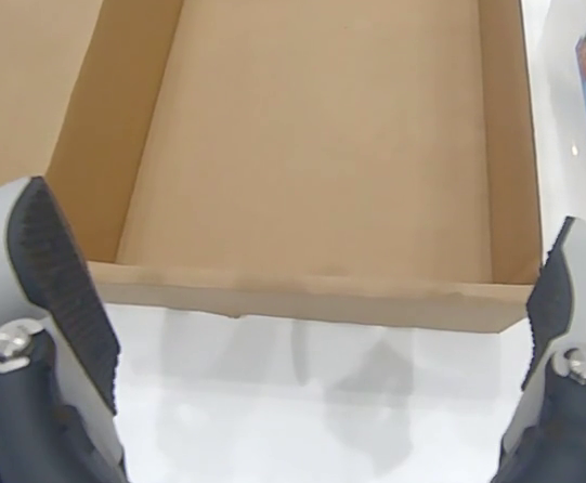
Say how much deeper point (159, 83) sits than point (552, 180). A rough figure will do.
2 inches

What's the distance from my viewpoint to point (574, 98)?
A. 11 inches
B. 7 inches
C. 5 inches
A

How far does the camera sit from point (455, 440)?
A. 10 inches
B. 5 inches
A

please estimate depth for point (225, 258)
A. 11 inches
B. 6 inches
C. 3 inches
A

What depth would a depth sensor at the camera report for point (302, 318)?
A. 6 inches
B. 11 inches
B

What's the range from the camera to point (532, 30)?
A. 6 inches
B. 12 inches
B

